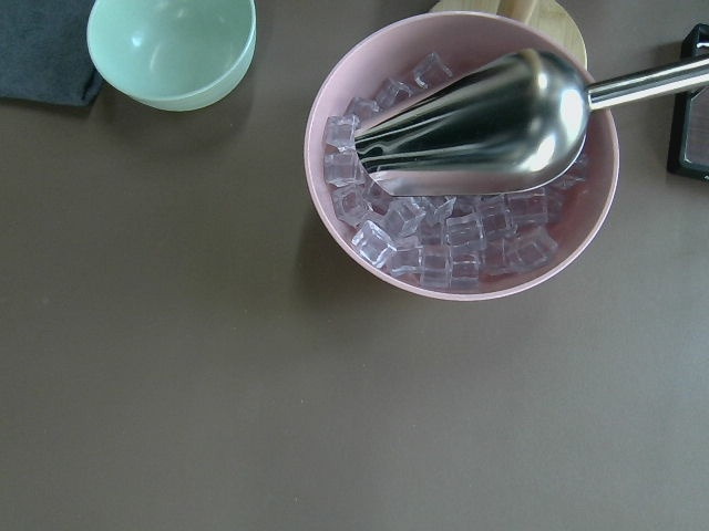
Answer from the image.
Q1. I need the depth offset of pixel [412, 309] relative to pixel [348, 251], please. Answer in cm.
A1. 8.5 cm.

Q2. Is it more than 50 cm from the camera to pixel [268, 430]? Return a boolean.
A2. False

Q3. What's the range from the camera to pixel [465, 42] in cm?
A3. 36.5 cm.

Q4. What's the distance to pixel [419, 210] from the camera position in cm?
A4. 35.3 cm.

Q5. Let me know the depth of pixel [366, 151]. Answer in cm.
A5. 34.8 cm.

